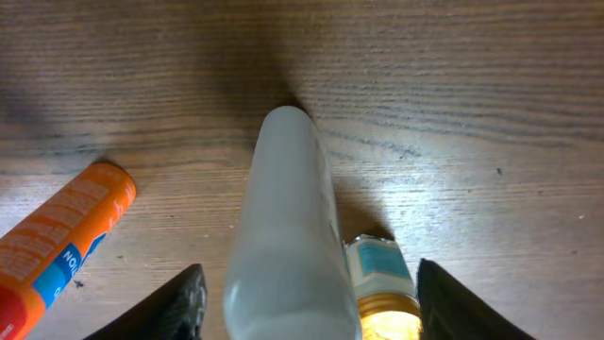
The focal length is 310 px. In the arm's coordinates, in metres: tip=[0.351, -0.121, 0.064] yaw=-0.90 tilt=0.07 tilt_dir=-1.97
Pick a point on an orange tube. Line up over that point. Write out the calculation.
Orange tube: pixel (47, 246)
Going straight down, the gripper lands at: (295, 169)
Error right in the image ≈ -0.092 m
Error up in the image ≈ -0.001 m
Image right, in the arm's axes = (cos(yaw), sin(yaw)) = (cos(-0.90), sin(-0.90)) = (0.622, -0.783)
Image up, in the arm's axes = (-sin(yaw), cos(yaw)) = (0.783, 0.622)
Move = error right × image right + error up × image up = -0.092 × (0.622, -0.783) + (-0.001) × (0.783, 0.622) = (-0.058, 0.071) m
Target = tip + move = (0.351, -0.121) + (-0.058, 0.071) = (0.293, -0.050) m
Distance to move = √((-0.058)² + 0.071²) = 0.092 m
Lined up before the move (within 0.02 m)? 0.092 ≥ 0.02, so no
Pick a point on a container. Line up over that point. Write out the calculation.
Container: pixel (288, 301)
Going straight down, the gripper lands at: (295, 169)
Error right in the image ≈ -0.003 m
Error up in the image ≈ 0.023 m, ignoring height (the point only appears below the landing spot because of the viewpoint)
Image right, in the arm's axes = (cos(yaw), sin(yaw)) = (cos(-0.90), sin(-0.90)) = (0.622, -0.783)
Image up, in the arm's axes = (-sin(yaw), cos(yaw)) = (0.783, 0.622)
Move = error right × image right + error up × image up = -0.003 × (0.622, -0.783) + 0.023 × (0.783, 0.622) = (0.016, 0.017) m
Target = tip + move = (0.351, -0.121) + (0.016, 0.017) = (0.367, -0.104) m
Distance to move = √(0.016² + 0.017²) = 0.023 m
Lined up before the move (within 0.02 m)? 0.023 ≥ 0.02, so no
